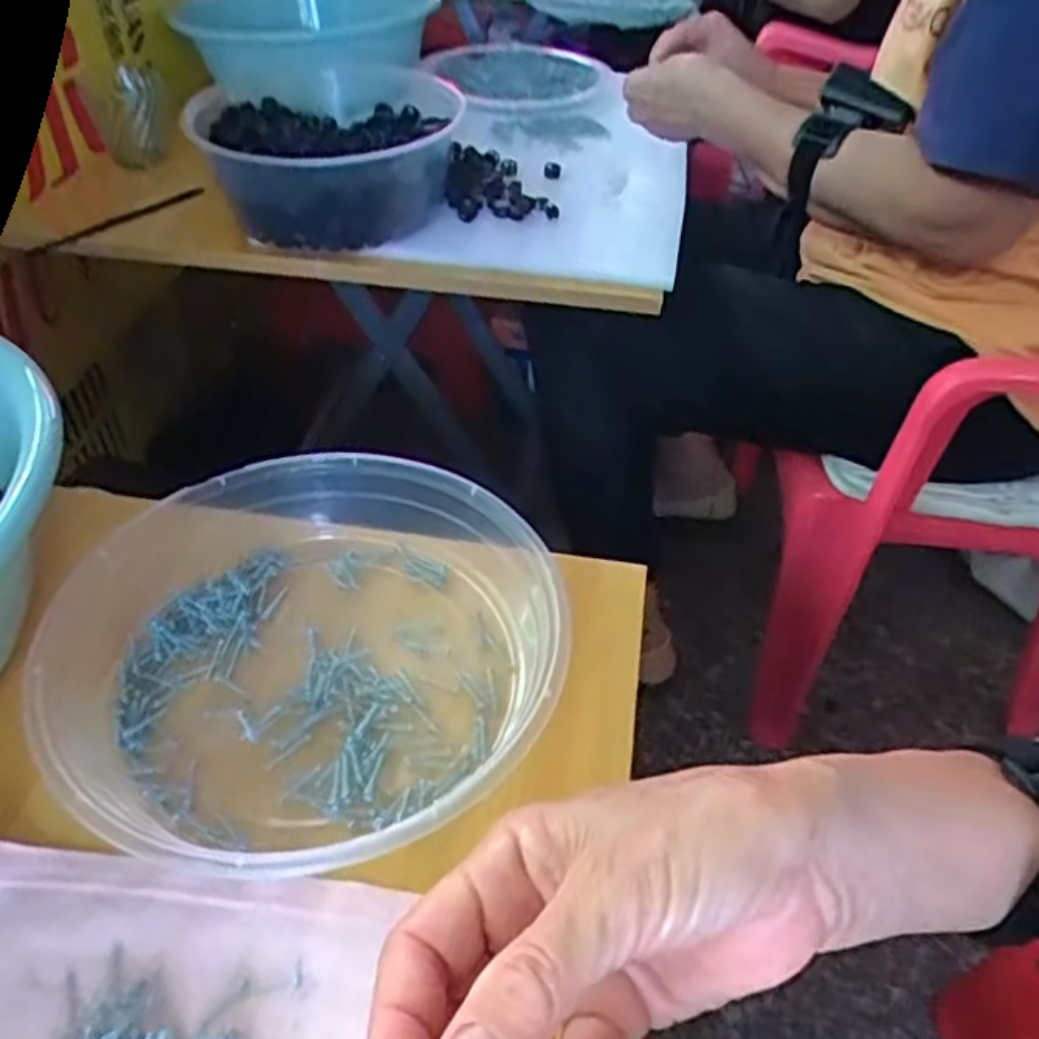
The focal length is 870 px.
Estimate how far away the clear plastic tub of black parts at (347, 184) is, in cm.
78.3
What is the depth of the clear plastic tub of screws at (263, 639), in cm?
36.2
